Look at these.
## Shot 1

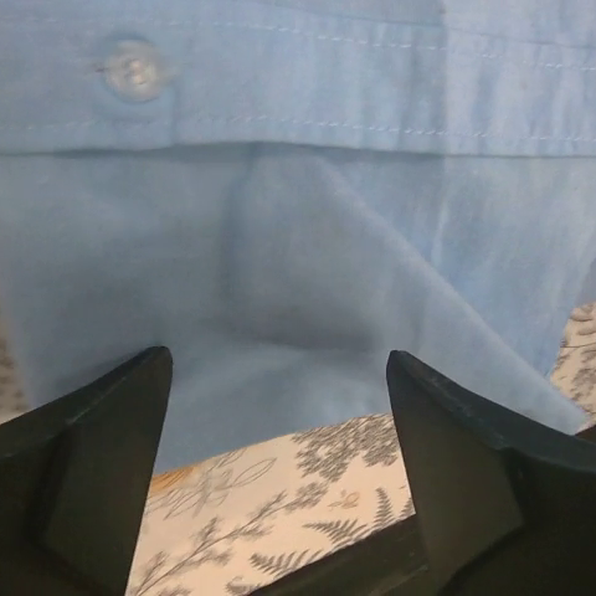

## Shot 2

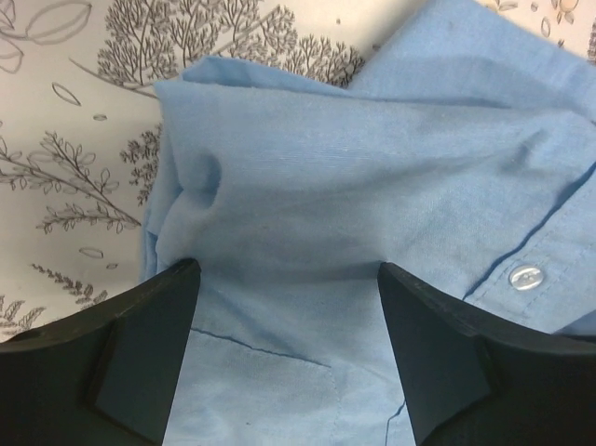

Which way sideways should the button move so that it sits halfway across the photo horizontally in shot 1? Right.
